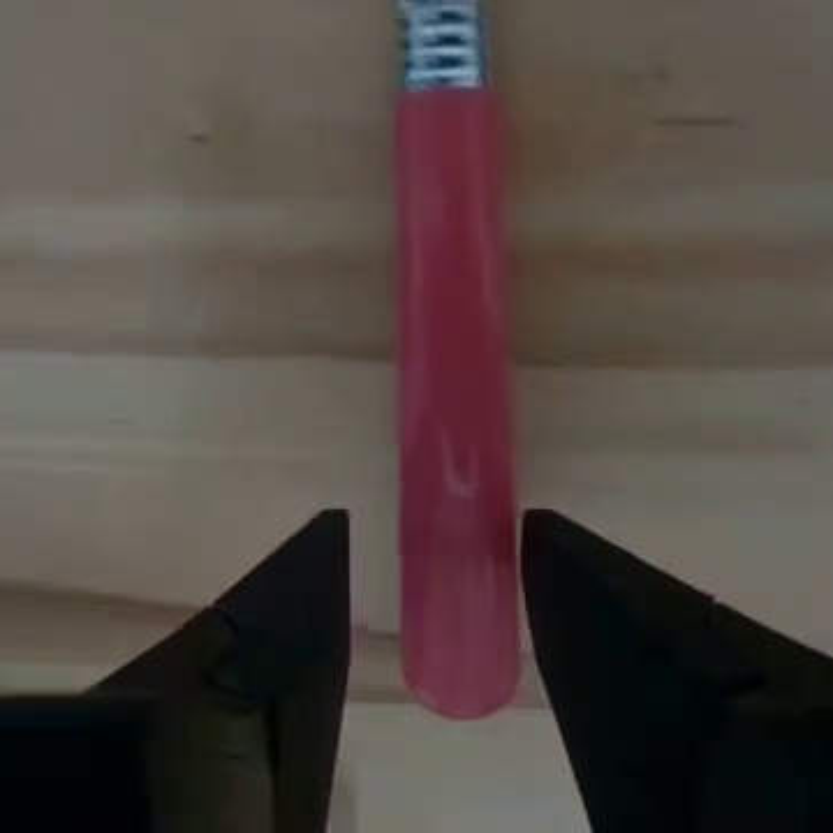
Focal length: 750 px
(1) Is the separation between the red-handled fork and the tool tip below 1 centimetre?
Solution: Nope
